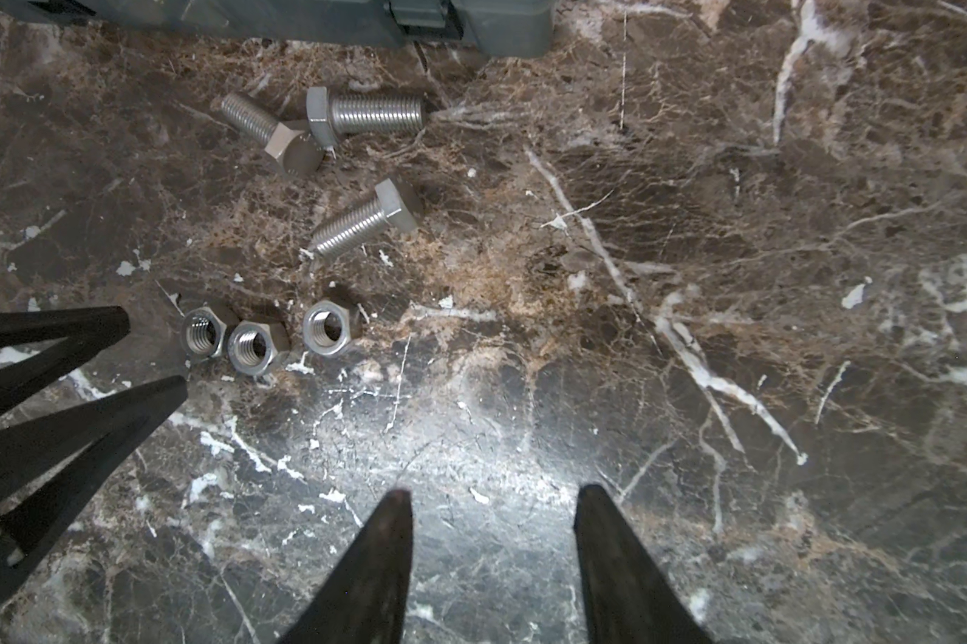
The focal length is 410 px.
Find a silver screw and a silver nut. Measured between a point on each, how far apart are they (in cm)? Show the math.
Silver screw: at (287, 141), depth: about 18.1 cm
Silver nut: at (206, 326), depth: about 20.7 cm
Difference in the image plane: about 9.6 cm
Depth difference = 20.7 - 18.1 = 2.6 cm
Total distance = sqrt(difference in the image plane^2 + depth difference^2) = sqrt(9.6^2 + 2.6^2) = 9.9 cm
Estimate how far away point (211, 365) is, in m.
0.213
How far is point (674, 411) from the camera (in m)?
0.181
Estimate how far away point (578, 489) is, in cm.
18.6
